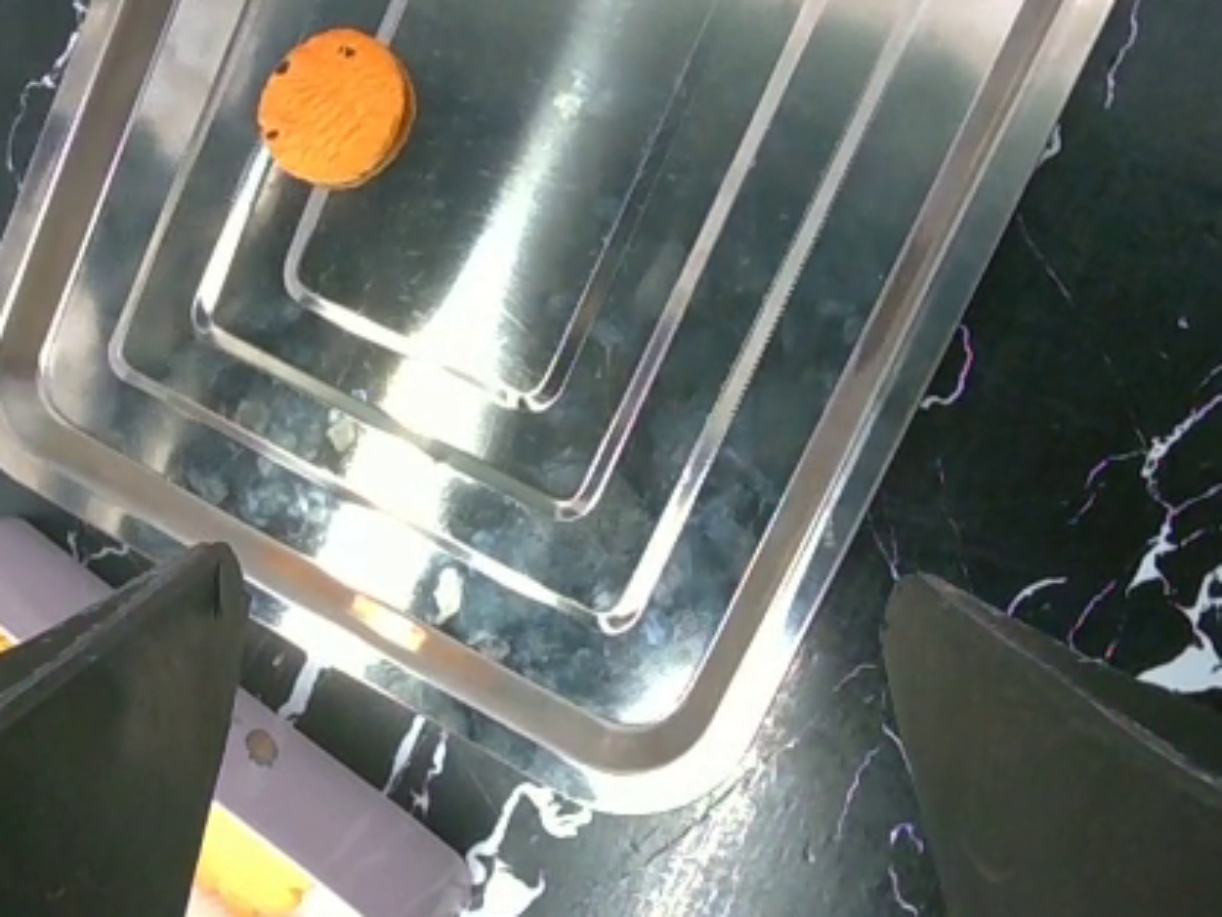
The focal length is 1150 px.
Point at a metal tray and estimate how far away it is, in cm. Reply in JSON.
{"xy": [537, 414], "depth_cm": 31.0}
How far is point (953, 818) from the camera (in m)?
0.12
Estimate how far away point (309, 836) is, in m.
0.29
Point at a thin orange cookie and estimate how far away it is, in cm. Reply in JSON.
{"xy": [335, 115], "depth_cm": 31.4}
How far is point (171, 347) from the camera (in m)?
0.34
